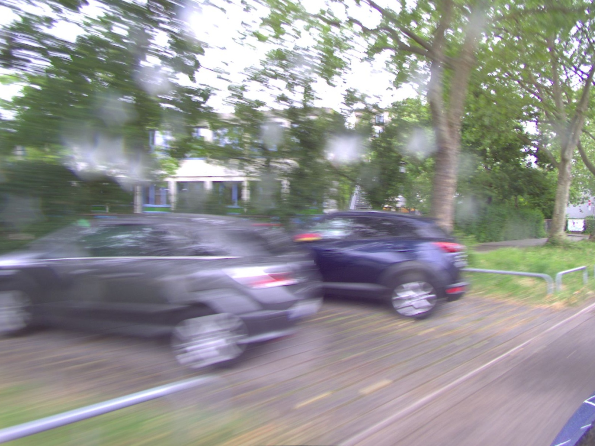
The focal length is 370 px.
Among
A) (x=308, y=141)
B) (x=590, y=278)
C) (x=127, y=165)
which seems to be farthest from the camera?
(x=308, y=141)

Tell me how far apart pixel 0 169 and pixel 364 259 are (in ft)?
21.9

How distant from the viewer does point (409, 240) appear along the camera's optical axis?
5.39 meters

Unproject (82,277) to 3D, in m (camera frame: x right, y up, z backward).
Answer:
(-2.19, -0.53, -3.79)

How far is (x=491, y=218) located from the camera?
20.2 m

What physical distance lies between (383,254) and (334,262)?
2.43 ft

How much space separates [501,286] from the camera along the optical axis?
7595mm

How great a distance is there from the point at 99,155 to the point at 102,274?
23.5 feet

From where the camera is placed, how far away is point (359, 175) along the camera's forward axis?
47.0 ft

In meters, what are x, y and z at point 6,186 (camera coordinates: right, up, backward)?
(-5.22, 0.63, -6.64)

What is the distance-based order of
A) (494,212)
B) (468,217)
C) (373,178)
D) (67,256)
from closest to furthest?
(67,256) → (373,178) → (468,217) → (494,212)

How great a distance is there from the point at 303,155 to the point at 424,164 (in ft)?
22.6

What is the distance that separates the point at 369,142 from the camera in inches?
632

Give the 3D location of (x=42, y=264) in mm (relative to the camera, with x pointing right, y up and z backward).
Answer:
(-2712, -420, -3944)

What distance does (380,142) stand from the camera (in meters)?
15.9

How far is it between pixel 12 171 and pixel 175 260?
208 inches

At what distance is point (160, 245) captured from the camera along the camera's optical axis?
146 inches

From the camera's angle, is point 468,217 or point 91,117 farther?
point 468,217

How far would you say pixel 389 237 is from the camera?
5.49m

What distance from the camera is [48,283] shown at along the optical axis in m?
3.90

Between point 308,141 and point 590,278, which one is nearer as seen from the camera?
point 590,278

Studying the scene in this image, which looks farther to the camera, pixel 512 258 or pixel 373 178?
pixel 373 178

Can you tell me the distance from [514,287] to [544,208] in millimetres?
25384
